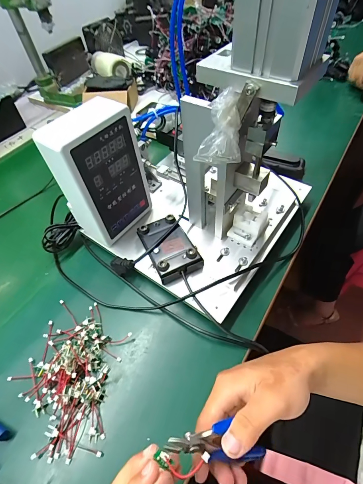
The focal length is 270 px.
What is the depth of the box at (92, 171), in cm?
38.4
